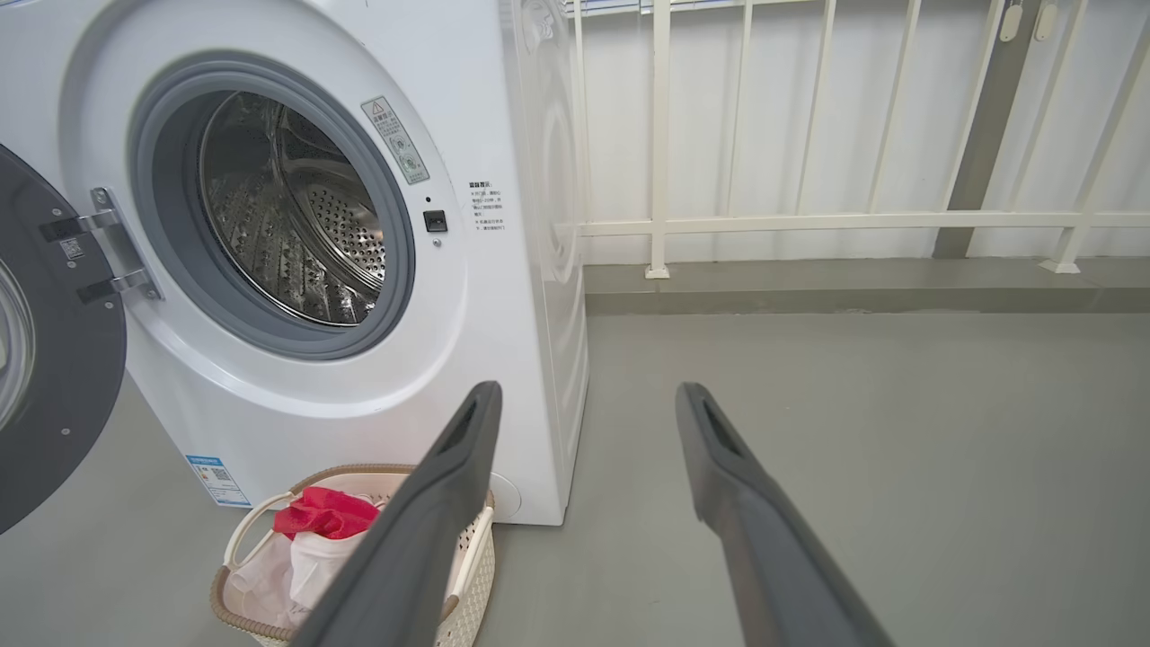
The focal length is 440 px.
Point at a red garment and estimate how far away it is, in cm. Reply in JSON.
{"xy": [329, 513], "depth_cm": 48.2}
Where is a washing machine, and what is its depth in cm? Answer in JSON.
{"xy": [293, 203], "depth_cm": 82.2}
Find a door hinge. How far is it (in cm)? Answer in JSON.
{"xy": [133, 279], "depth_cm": 51.4}
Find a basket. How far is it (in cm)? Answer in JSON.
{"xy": [357, 479], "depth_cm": 61.5}
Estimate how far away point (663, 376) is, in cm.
103.4
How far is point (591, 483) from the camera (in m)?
0.76
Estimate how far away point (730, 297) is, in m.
1.27
